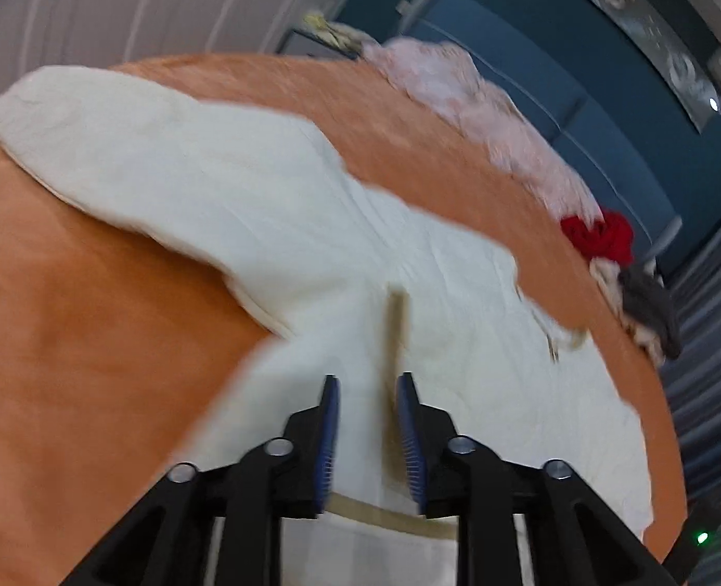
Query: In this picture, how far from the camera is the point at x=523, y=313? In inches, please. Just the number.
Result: 12.2
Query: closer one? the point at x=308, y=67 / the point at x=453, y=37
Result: point at x=308, y=67
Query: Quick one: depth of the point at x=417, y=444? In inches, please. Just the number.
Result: 3.0
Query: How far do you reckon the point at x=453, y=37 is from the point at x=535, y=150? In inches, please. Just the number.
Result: 28.6
